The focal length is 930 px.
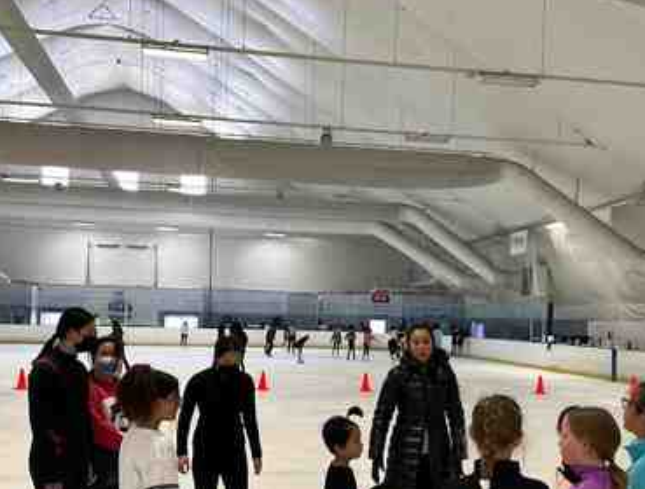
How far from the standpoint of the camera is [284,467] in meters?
9.43

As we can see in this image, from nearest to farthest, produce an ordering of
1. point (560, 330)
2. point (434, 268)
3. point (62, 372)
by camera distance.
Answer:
1. point (62, 372)
2. point (560, 330)
3. point (434, 268)

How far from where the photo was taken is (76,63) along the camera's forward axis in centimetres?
3126

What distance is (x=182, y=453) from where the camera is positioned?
4.58 metres

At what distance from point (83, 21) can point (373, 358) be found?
1443cm

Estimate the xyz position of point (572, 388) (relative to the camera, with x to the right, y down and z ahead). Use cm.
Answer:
(574, 330, 2080)

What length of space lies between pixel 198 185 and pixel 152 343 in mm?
7466

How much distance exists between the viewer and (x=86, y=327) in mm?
4502

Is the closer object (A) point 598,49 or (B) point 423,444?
(B) point 423,444

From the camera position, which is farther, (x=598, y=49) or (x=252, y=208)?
(x=252, y=208)

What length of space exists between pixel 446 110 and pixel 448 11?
5756 millimetres

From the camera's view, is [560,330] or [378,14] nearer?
[378,14]

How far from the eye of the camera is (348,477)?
13.0 ft

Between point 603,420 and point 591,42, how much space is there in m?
14.2

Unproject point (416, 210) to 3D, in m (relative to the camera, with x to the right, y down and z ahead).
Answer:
(3.68, -1.31, 36.03)

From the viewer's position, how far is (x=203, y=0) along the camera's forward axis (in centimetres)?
2142

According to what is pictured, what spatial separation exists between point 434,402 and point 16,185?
31.3 meters

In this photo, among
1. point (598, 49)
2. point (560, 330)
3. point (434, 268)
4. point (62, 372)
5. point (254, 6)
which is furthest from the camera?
point (434, 268)

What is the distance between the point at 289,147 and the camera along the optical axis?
2291 cm

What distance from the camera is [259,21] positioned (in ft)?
71.8

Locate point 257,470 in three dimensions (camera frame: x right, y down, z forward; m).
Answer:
(-0.39, 1.35, 5.49)

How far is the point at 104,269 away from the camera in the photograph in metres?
42.8

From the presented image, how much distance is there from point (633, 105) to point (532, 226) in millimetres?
12151
